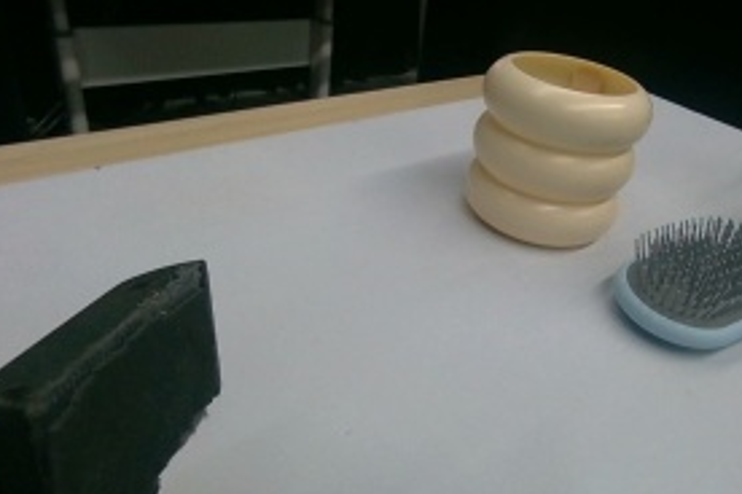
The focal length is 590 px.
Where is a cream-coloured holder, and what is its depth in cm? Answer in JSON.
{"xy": [565, 119], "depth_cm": 31.8}
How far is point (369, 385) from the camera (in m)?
0.253
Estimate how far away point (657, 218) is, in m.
0.433
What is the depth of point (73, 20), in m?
1.465
